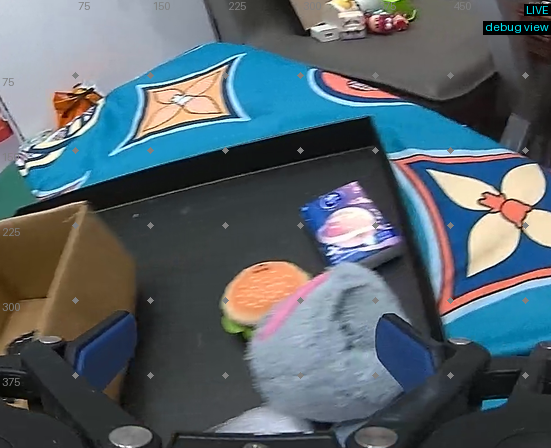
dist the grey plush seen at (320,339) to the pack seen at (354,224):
119 mm
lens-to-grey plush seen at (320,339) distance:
191 mm
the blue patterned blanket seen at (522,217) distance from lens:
283 mm
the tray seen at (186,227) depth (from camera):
363 mm
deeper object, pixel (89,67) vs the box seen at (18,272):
pixel (89,67)
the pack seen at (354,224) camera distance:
291 mm
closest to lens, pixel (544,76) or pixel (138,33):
pixel (544,76)
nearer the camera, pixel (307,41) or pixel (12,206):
pixel (12,206)
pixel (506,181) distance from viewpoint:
307 mm
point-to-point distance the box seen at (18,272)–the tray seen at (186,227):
157 mm
